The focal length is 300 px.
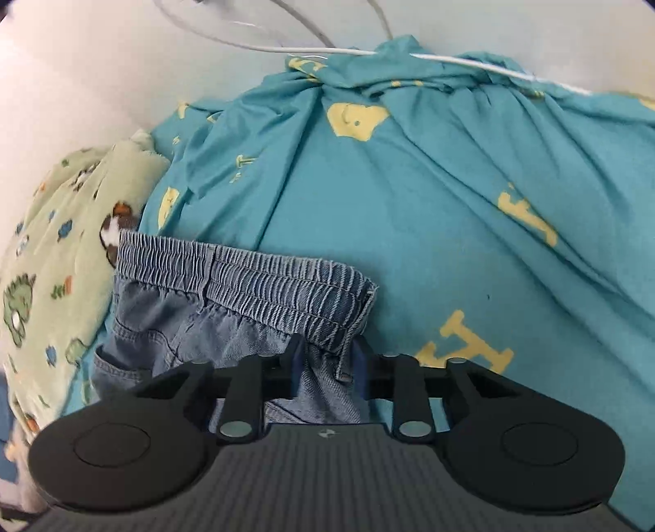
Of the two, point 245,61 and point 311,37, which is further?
point 245,61

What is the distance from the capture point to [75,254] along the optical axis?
0.442m

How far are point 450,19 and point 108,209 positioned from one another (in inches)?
21.23

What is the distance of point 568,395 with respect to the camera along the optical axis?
107 mm

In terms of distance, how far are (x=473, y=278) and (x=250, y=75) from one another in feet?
1.461

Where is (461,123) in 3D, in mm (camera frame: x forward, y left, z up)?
(192, -97, 104)

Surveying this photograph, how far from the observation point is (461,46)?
0.208 meters

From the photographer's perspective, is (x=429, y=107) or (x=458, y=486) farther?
(x=429, y=107)

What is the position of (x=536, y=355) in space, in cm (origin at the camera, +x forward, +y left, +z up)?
(12.4, -10.5, -4.6)

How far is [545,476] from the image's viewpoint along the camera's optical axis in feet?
0.112

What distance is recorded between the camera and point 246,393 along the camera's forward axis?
7.0 cm

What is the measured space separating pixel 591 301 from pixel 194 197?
0.399 metres

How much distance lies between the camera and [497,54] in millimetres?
192

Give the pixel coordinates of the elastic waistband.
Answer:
[246,266]

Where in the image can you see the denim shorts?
(229, 295)

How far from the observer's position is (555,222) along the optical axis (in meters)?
0.135

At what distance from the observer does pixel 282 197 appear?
0.265m

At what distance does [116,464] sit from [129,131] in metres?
1.286

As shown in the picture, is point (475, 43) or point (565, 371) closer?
point (565, 371)

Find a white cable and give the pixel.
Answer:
(471, 64)
